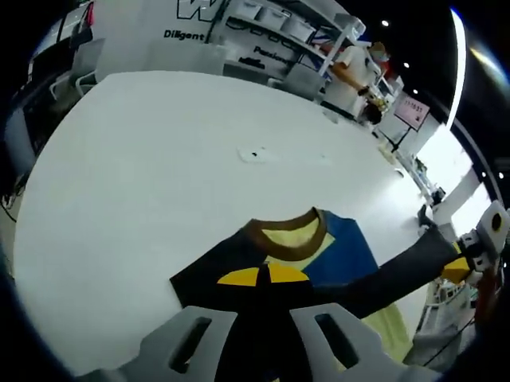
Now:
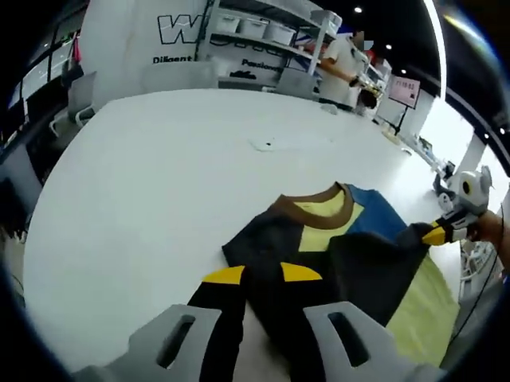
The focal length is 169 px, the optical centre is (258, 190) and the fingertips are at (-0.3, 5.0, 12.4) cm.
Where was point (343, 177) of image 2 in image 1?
[324, 202]
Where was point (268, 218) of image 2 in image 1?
[233, 244]
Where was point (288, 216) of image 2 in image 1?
[253, 244]
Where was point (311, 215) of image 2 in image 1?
[276, 245]
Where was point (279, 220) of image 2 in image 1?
[243, 248]
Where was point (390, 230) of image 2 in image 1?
[355, 265]
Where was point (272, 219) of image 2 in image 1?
[238, 245]
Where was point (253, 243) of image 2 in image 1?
[215, 268]
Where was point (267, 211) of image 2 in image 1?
[234, 235]
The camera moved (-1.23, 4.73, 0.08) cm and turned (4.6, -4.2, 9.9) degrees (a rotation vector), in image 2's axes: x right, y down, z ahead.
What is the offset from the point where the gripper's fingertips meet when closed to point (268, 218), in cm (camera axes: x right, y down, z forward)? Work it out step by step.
Same point in image 1: (233, 244)
Lens distortion: small
With the camera's turn undone = (233, 244) rotated by (-4.6, 4.2, -9.9) degrees = (256, 261)
Disparity in y = 261 - 218 = 43 px
Pixels from centre = 261 - 190 = 71 px
Depth = (focal length * move down - pixels from centre * move ahead) / disparity = (169 * 4.73 - 71 * 0.08) / 43 = (799.37 - 5.68) / 43 = 793.69 / 43 = 18.5 cm
Right of the camera = (x - centre x) * depth / focal length = (268 - 258) * 18.5 / 169 = 1.1 cm
Down from the camera = (y - centre y) * depth / focal length = (218 - 190) * 18.5 / 169 = 3.1 cm
From the fingertips = (right, down, depth) - fingertips = (1.1, 3.1, 18.5) - (-0.3, 5.0, 12.4) = (1.4, -1.9, 6.1) cm
Between the fingers? no
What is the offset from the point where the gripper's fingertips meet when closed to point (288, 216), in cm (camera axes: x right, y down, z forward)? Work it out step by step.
Same point in image 1: (253, 244)
Lens distortion: small
With the camera's turn undone = (253, 244) rotated by (-4.6, 4.2, -9.9) degrees = (276, 258)
Disparity in y = 258 - 216 = 42 px
Pixels from centre = 258 - 190 = 68 px
Depth = (focal length * move down - pixels from centre * move ahead) / disparity = (169 * 4.73 - 68 * 0.08) / 42 = (799.37 - 5.44) / 42 = 793.93 / 42 = 18.9 cm
Right of the camera = (x - centre x) * depth / focal length = (288 - 258) * 18.9 / 169 = 3.4 cm
Down from the camera = (y - centre y) * depth / focal length = (216 - 190) * 18.9 / 169 = 2.9 cm
From the fingertips = (right, down, depth) - fingertips = (3.4, 2.9, 18.9) - (-0.3, 5.0, 12.4) = (3.7, -2.1, 6.5) cm
Between the fingers? no
